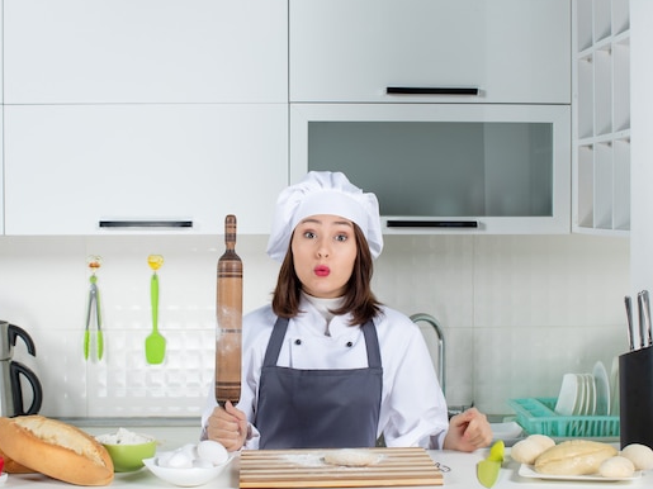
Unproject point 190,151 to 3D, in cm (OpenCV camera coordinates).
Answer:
(-35, -24, 243)

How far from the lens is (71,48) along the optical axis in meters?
2.41

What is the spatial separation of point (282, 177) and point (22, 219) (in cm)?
68

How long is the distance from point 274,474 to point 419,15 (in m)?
1.51

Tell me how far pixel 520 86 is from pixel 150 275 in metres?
1.18

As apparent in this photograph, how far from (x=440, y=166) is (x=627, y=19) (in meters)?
0.60

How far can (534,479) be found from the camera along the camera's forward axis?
137 cm

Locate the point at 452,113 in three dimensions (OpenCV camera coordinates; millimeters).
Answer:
(327, -342, 2485)

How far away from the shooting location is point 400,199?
2.51 metres

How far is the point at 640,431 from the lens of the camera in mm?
1540

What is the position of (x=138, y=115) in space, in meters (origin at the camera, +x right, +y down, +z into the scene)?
(-0.48, -0.33, 2.42)

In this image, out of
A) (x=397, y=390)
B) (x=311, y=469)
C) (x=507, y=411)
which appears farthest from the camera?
(x=507, y=411)

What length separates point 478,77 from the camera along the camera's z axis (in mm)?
2483

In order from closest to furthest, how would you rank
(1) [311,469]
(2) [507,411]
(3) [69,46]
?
(1) [311,469]
(3) [69,46]
(2) [507,411]

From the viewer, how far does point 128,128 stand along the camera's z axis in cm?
242

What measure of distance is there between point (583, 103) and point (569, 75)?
9 cm

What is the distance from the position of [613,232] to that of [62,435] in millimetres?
1440

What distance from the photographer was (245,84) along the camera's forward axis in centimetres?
243

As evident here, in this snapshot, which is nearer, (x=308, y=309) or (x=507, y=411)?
(x=308, y=309)

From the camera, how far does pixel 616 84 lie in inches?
88.5

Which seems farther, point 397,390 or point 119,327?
point 119,327

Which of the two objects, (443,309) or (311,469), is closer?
(311,469)

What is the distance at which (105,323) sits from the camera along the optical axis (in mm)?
2781
